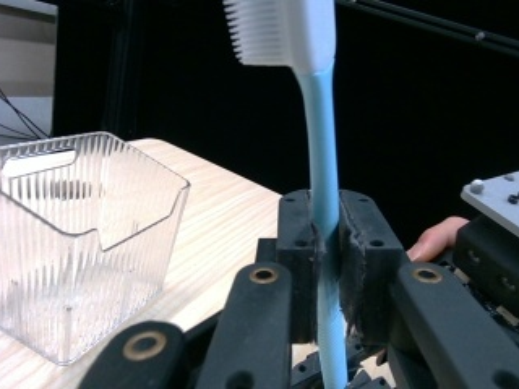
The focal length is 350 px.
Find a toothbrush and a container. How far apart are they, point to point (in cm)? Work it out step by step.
Toothbrush: at (281, 28), depth ≈ 7.8 cm
Container: at (72, 201), depth ≈ 27.3 cm
Difference across the image ≈ 17.6 cm
Depth difference = 27.3 - 7.8 = 19.5 cm
Straight-line distance = √(difference across the image² + depth difference²) = √(17.6² + 19.5²) = 26.3 cm
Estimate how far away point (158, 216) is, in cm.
28.5
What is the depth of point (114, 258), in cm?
21.6
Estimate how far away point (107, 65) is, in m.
1.118
